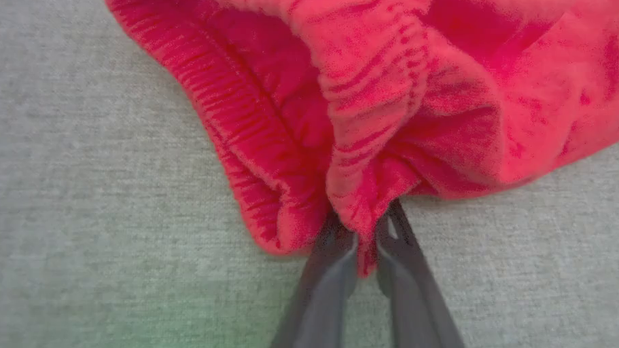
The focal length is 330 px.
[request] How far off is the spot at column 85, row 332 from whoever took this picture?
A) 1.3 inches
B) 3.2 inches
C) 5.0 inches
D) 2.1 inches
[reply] B
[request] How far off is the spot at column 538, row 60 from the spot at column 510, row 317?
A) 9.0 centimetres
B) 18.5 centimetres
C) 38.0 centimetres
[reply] A
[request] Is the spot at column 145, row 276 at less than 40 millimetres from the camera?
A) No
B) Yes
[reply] A
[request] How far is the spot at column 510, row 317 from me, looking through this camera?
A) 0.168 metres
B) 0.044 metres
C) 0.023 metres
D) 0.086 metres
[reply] D
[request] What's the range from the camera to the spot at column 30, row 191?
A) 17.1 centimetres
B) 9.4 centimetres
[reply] B
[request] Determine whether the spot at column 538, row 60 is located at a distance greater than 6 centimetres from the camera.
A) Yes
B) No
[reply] A
